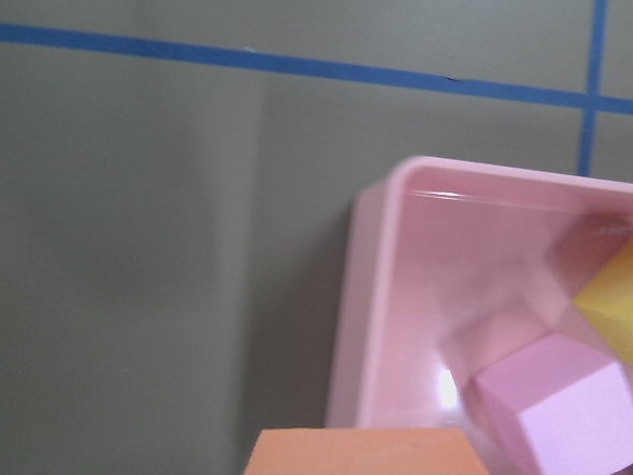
| viewer distance to the surface at (300, 176) | 30.8 centimeters |
| straight-line distance the surface at (300, 176) to the surface at (439, 36) | 12.5 centimeters |
| the surface at (439, 36) distance from viewpoint | 31.4 centimeters |
